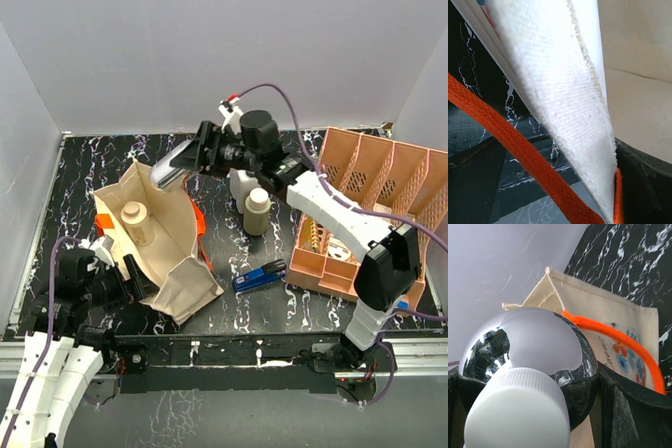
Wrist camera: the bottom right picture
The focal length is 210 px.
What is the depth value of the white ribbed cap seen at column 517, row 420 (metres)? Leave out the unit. 0.068
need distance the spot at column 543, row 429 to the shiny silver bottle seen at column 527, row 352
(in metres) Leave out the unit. 0.036
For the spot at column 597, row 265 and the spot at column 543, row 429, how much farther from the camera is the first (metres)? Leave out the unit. 0.493
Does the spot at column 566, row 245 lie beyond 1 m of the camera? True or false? false
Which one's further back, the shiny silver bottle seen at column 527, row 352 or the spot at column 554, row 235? spot at column 554, row 235
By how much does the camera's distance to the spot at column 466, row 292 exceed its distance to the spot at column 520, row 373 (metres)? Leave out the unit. 0.508
